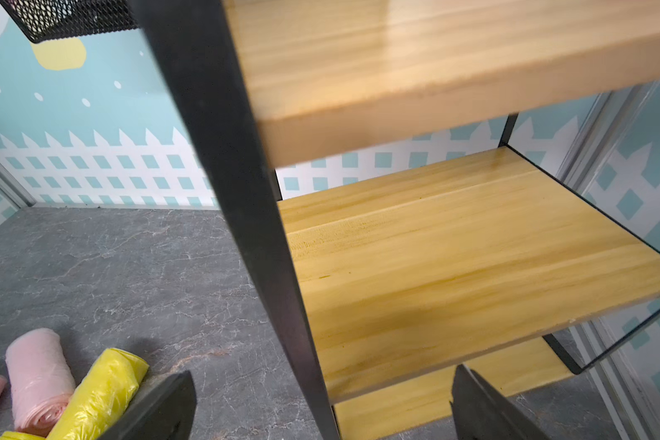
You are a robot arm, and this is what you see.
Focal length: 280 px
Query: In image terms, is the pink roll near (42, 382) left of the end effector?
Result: yes
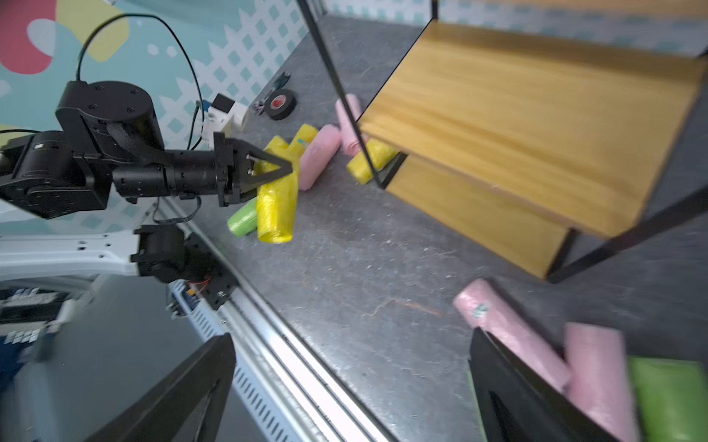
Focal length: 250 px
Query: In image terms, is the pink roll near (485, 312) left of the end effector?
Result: no
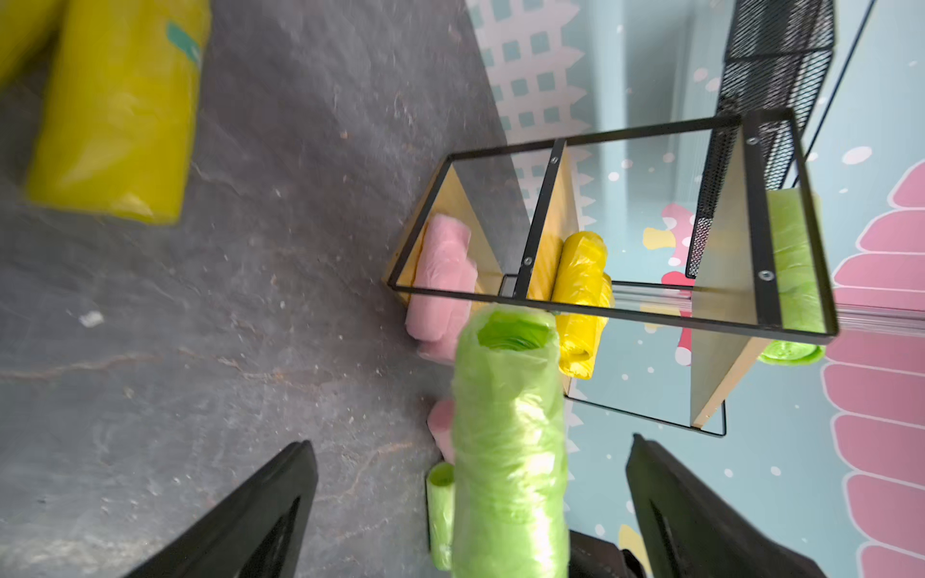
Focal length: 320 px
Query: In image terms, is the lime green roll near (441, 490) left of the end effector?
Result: yes
